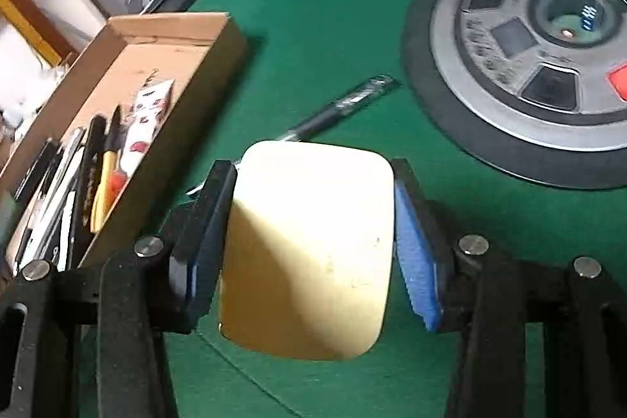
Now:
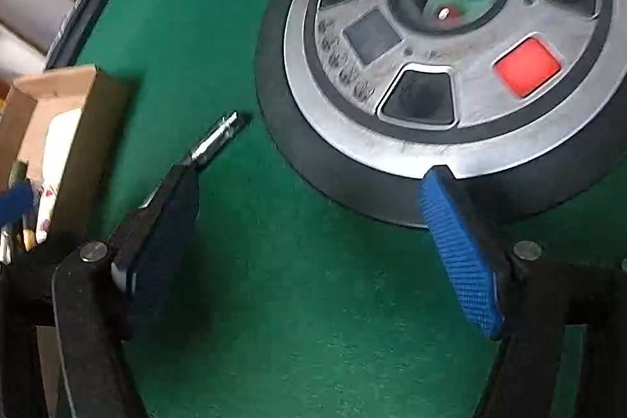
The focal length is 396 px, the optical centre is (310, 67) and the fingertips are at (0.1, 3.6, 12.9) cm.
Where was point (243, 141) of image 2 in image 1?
[390, 101]
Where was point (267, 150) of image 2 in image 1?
[414, 111]
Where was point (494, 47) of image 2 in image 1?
[608, 62]
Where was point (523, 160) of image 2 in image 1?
[626, 144]
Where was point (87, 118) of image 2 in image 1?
[209, 59]
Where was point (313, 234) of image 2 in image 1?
[454, 183]
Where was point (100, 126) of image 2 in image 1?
[218, 71]
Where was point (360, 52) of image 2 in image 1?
[503, 47]
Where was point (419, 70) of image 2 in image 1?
[553, 68]
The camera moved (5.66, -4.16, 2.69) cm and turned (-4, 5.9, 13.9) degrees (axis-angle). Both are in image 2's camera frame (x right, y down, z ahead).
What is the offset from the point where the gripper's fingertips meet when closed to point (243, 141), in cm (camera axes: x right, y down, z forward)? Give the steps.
In image 1: (390, 101)
Lens distortion: small
Without the rotation = (390, 101) rotated by (4, -5.9, -13.9) degrees = (351, 58)
Parallax in x = 351 - 243 = 108 px
Pixels from centre = 351 - 310 = 41 px
Depth = (focal length · move right - pixels from centre · move ahead) / parallax = (396 · 5.66 - 41 · 2.69) / 108 = (2241.36 - 110.29) / 108 = 2131.07 / 108 = 19.7 cm
Right of the camera = (x - centre x) · depth / focal length = (243 - 310) · 19.7 / 396 = -3.3 cm
Down from the camera = (y - centre y) · depth / focal length = (141 - 67) · 19.7 / 396 = 3.7 cm
From the fingertips = (right, down, depth) - fingertips = (-3.3, 3.7, 19.7) - (0.1, 3.6, 12.9) = (-3.4, 0.1, 6.8) cm
Would closing now pinch that exact spot? no
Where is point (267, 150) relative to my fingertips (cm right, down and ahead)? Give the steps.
In image 1: (414, 111)
Lens distortion: small
Without the rotation = (414, 111) rotated by (4, -5.9, -13.9) degrees = (375, 62)
Parallax in x = 375 - 267 = 108 px
Pixels from centre = 375 - 310 = 65 px
Depth = (focal length · move right - pixels from centre · move ahead) / parallax = (396 · 5.66 - 65 · 2.69) / 108 = (2241.36 - 174.85) / 108 = 2066.51 / 108 = 19.1 cm
Right of the camera = (x - centre x) · depth / focal length = (267 - 310) · 19.1 / 396 = -2.1 cm
Down from the camera = (y - centre y) · depth / focal length = (150 - 67) · 19.1 / 396 = 4.0 cm
From the fingertips = (right, down, depth) - fingertips = (-2.1, 4.0, 19.1) - (0.1, 3.6, 12.9) = (-2.2, 0.4, 6.2) cm
Would closing now pinch that exact spot? no
